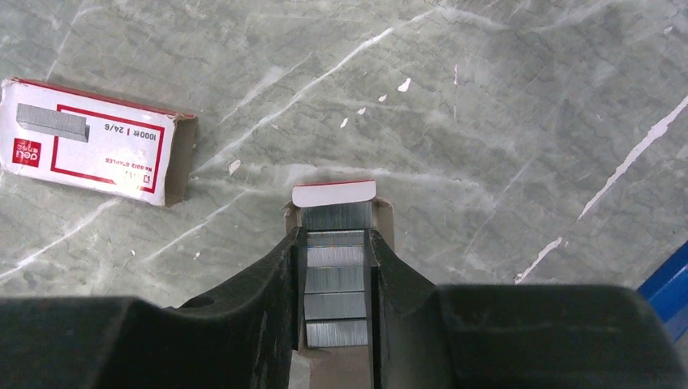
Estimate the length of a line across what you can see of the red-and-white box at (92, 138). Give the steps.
Actual size ≈ 3.7 cm
Endpoints: (82, 186), (102, 96)
Apparent size = sqrt((102 - 82)^2 + (186 - 96)^2) = 92 px
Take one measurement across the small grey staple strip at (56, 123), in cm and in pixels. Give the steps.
Actual size ≈ 2.8 cm
Endpoints: (16, 115), (88, 130)
Apparent size = sqrt((88 - 16)^2 + (130 - 115)^2) = 74 px
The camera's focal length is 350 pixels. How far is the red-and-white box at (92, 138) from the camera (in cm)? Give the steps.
Distance from the camera = focal length * actual size / apparent size = 350 * 3.7 / 92 = 14.1 cm
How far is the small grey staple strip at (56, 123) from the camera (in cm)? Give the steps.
Distance from the camera = focal length * actual size / apparent size = 350 * 2.8 / 74 = 13.2 cm
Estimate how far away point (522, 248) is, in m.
0.164
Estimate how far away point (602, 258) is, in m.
0.165
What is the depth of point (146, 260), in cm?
16.2
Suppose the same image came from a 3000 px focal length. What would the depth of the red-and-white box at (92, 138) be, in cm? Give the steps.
Distance from the camera = focal length * actual size / apparent size = 3000 * 3.7 / 92 = 120.7 cm
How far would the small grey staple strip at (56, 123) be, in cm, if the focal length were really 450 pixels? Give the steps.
Distance from the camera = focal length * actual size / apparent size = 450 * 2.8 / 74 = 17.0 cm
